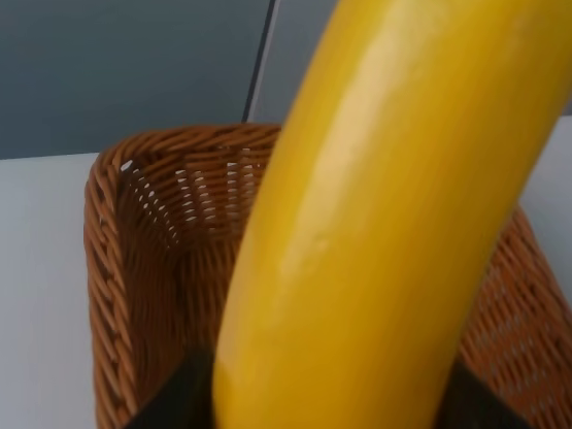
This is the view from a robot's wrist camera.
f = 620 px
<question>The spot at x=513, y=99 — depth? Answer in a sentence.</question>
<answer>The distance from the camera to the spot at x=513, y=99 is 2.6 inches.</answer>
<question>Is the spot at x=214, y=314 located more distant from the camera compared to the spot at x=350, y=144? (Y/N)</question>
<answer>Y</answer>
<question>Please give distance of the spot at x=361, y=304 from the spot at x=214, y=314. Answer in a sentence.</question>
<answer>The real-world distance between the spot at x=361, y=304 and the spot at x=214, y=314 is approximately 8.6 inches.</answer>
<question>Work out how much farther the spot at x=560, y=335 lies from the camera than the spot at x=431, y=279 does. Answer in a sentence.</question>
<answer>The additional distance from the camera to the spot at x=560, y=335, beyond the spot at x=431, y=279, is 7.6 inches.</answer>
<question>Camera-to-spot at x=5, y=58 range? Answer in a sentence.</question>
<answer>The distance from the camera to the spot at x=5, y=58 is 15.6 inches.</answer>
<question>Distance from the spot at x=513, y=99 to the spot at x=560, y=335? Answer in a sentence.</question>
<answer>The vector from the spot at x=560, y=335 to the spot at x=513, y=99 has a length of 8.9 inches.</answer>
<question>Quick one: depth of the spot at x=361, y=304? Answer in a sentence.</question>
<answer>The spot at x=361, y=304 sits 2.8 inches from the camera.</answer>
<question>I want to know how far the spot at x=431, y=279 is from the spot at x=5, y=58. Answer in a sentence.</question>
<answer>The distance from the spot at x=431, y=279 to the spot at x=5, y=58 is 15.4 inches.</answer>
